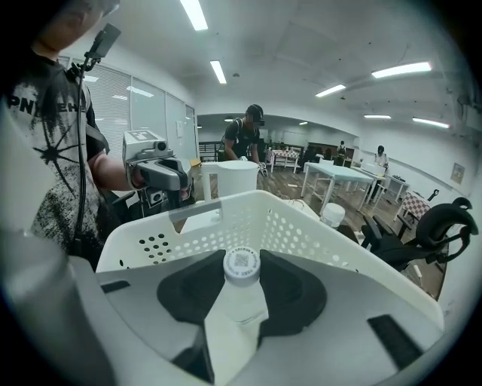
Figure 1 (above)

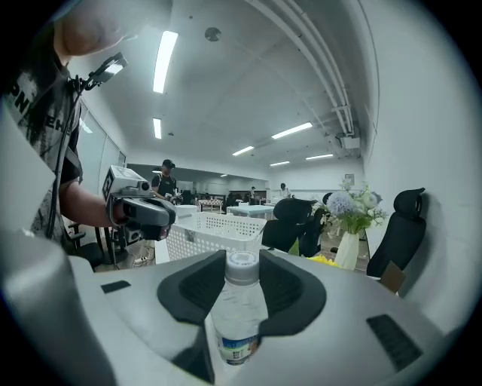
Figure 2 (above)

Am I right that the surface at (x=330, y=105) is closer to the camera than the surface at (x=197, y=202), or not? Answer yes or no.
Yes
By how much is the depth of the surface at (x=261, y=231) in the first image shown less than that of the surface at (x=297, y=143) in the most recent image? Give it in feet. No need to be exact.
15 ft
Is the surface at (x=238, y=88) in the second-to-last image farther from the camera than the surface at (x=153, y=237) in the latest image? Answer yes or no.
Yes
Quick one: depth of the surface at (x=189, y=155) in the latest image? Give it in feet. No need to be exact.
Approximately 16 ft
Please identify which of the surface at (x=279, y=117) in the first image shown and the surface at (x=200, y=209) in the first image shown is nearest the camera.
The surface at (x=200, y=209) in the first image shown
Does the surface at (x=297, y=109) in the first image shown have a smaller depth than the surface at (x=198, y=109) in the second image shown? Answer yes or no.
No
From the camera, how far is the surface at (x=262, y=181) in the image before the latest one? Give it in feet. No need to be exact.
Approximately 10 ft
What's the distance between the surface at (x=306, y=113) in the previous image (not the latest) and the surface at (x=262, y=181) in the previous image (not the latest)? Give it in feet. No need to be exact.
Approximately 11 ft
